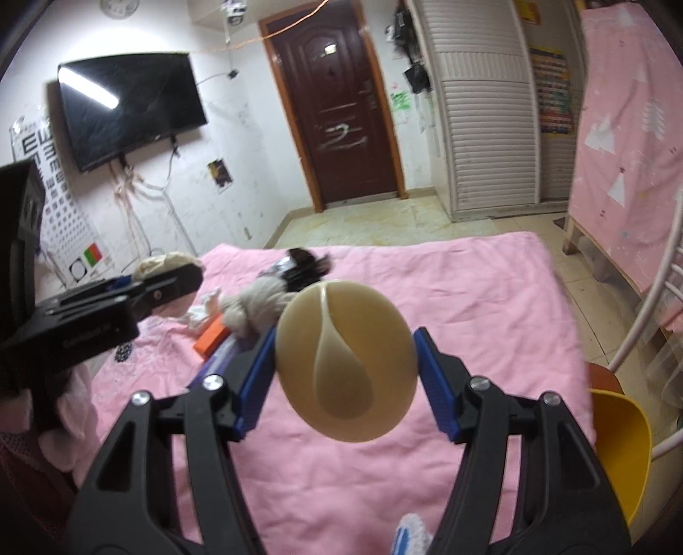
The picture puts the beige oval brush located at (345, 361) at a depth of 0.09m.
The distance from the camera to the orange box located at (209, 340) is 0.24m.
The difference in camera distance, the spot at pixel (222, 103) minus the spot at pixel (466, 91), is 0.28m.
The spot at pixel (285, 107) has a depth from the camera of 1.97m.
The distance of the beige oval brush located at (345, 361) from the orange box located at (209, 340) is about 0.21m.
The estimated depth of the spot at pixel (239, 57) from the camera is 1.66m.
